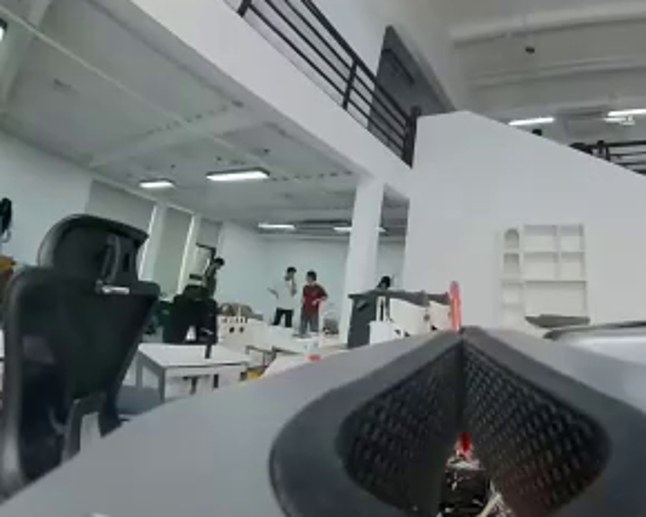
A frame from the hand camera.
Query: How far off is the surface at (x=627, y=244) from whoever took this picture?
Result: 2.596 m
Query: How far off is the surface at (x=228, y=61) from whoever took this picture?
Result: 2.134 m
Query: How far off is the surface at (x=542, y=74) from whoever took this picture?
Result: 4.525 m
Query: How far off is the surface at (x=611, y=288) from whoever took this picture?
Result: 2.664 m
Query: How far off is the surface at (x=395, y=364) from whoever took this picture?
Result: 0.098 m
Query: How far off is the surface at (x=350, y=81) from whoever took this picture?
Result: 3.332 m
